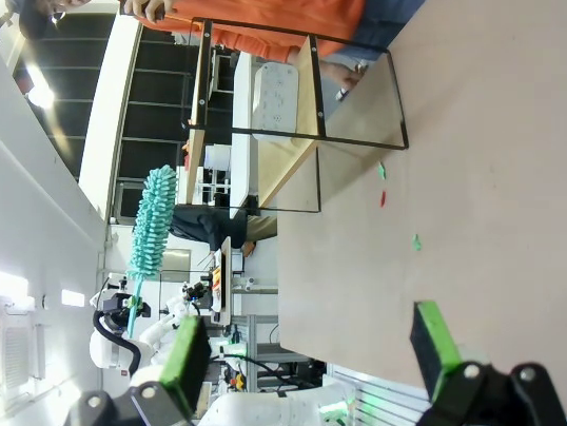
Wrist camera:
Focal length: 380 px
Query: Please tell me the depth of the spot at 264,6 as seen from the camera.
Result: about 679 millimeters
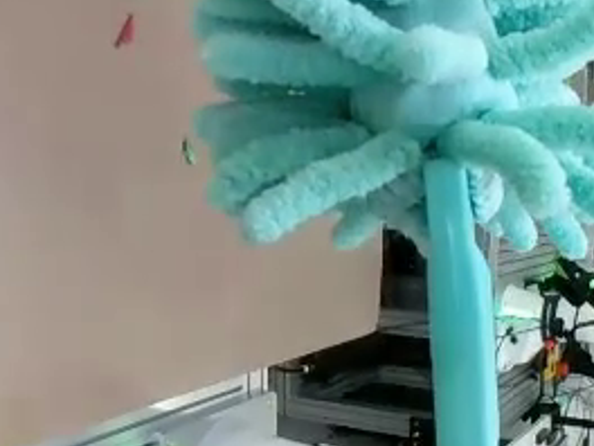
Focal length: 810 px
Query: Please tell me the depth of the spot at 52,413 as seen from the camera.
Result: about 618 millimeters
